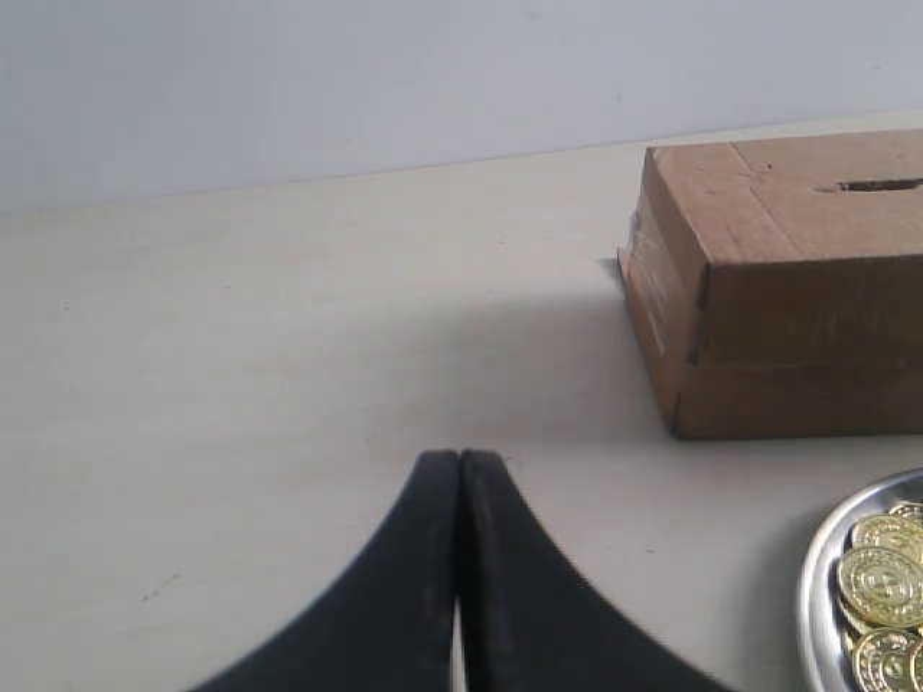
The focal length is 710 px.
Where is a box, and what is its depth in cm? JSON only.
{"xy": [786, 303], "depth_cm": 30.8}
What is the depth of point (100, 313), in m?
0.516
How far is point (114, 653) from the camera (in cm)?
29.5
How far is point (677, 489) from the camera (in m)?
0.340
